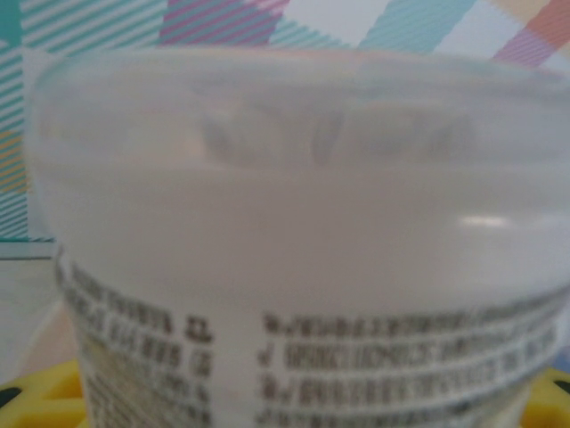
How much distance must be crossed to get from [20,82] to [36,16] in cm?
5.9

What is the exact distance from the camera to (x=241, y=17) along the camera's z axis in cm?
27.7

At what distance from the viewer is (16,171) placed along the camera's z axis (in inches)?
13.37

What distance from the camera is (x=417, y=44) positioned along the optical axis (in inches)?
13.77

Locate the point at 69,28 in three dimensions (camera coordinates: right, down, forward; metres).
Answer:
(-0.151, -0.134, 0.249)

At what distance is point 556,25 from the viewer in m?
0.38

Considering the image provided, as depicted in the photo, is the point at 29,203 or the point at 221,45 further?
the point at 29,203

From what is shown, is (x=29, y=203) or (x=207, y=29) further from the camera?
(x=29, y=203)

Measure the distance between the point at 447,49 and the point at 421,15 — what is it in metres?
0.07

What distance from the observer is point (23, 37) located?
0.805ft

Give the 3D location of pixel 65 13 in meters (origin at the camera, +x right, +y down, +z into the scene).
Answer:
(-0.149, -0.140, 0.240)

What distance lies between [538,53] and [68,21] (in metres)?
0.49

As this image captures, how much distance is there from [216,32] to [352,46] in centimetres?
13.1

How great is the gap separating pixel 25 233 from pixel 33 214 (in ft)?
0.12

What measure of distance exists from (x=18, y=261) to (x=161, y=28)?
316 mm

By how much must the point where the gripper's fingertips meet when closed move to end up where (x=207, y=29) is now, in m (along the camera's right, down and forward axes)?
(-0.059, -0.183, 0.185)

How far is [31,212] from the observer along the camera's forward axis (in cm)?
39.2

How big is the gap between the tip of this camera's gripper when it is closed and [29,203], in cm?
40.0

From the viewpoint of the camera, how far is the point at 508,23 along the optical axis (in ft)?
1.19

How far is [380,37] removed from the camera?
1.083 ft

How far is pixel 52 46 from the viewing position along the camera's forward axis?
25.6cm

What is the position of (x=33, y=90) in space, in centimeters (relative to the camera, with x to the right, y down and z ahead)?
(-19.8, -10.0, 27.8)
